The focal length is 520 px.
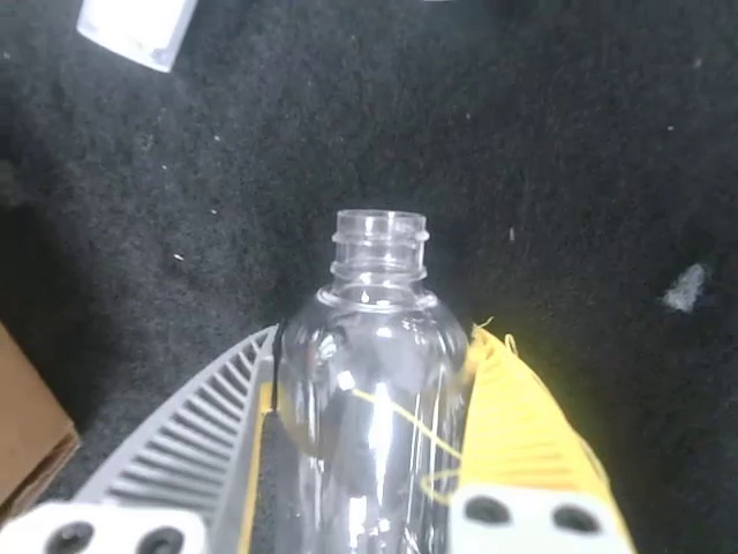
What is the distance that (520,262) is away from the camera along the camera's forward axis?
13.0 centimetres

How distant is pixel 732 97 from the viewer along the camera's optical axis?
0.395 feet

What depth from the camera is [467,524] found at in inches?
2.81

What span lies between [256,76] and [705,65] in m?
0.103

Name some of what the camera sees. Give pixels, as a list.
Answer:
- clear bottle (379, 290)

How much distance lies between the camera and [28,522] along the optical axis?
6.9 centimetres

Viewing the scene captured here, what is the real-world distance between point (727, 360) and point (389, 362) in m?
0.094

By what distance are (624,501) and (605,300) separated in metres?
0.057

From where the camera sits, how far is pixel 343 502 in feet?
0.340

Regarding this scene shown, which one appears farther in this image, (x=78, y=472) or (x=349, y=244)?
(x=78, y=472)

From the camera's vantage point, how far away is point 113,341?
136 mm

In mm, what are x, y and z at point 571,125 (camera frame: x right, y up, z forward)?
(50, 34, 123)

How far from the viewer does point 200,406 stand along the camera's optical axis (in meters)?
0.098

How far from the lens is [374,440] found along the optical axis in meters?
0.102

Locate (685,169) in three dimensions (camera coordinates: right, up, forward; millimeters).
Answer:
(78, 24, 124)

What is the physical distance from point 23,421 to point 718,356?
172mm
